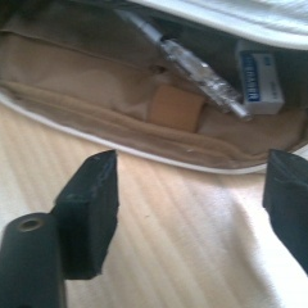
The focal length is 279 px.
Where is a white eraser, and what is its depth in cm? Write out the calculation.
Location: (259, 80)
Edges: (241, 79), (275, 73)
Apparent span = √((275 − 241)² + (79 − 73)²) = 35 px
Actual span ≈ 1.8 cm
Depth = focal length × actual span / apparent span = 279 × 1.8 / 35 = 14.3 cm
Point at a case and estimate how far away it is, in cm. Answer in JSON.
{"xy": [66, 74], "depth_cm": 16.3}
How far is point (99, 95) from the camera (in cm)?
15.5
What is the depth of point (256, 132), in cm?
13.7
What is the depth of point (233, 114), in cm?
14.2
